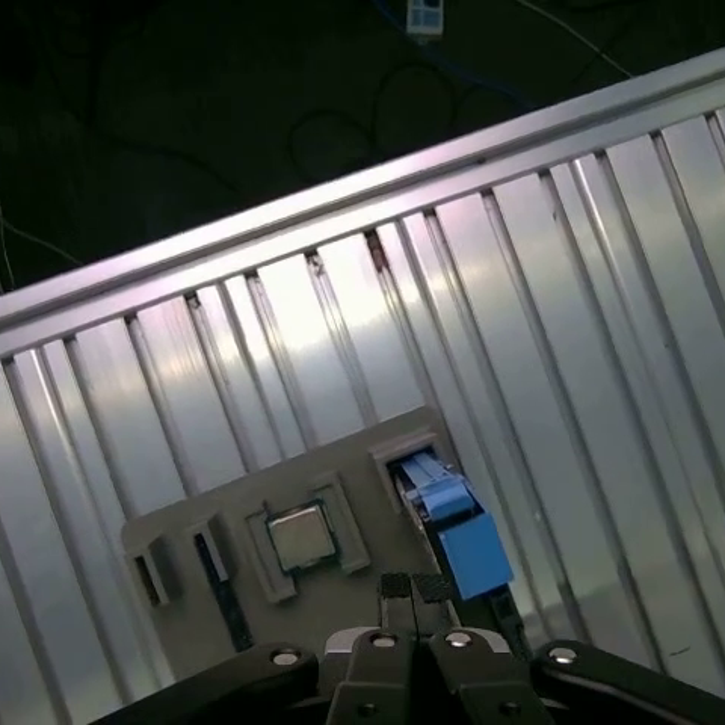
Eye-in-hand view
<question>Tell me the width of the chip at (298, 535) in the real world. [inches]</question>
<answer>1.3 in.</answer>
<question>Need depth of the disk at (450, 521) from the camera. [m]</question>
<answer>0.222 m.</answer>
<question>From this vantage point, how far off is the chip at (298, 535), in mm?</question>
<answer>353 mm.</answer>
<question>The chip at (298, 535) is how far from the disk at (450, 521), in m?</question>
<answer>0.155 m.</answer>
